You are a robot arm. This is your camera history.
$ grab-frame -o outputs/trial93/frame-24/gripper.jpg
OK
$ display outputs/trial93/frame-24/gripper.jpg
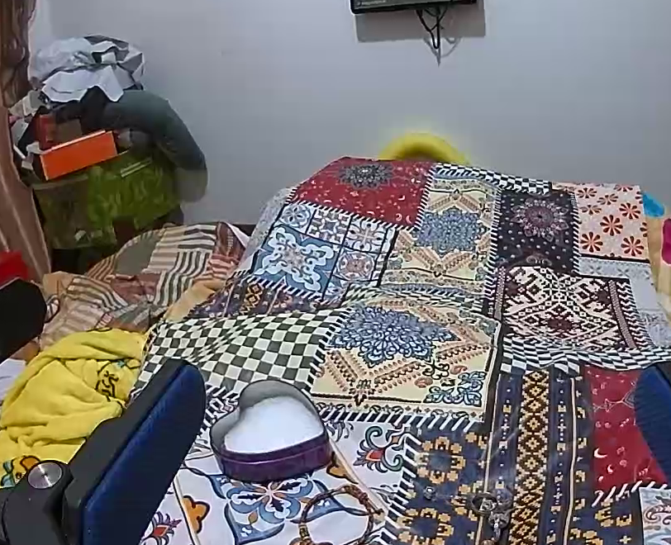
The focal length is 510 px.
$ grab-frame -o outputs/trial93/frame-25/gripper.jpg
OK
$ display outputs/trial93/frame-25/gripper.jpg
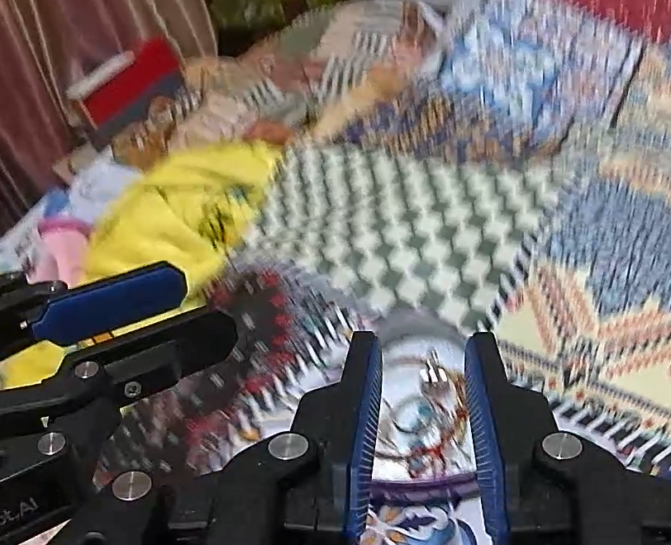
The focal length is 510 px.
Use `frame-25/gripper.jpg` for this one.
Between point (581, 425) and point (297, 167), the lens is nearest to point (581, 425).
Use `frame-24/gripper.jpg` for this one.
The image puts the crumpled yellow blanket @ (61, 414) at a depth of 60.5 cm.
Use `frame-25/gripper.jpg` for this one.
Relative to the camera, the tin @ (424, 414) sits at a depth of 24.7 cm.
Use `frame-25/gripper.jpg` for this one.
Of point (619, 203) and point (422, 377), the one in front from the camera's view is point (422, 377).
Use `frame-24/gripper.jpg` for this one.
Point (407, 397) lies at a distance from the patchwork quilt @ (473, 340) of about 12.3 cm.
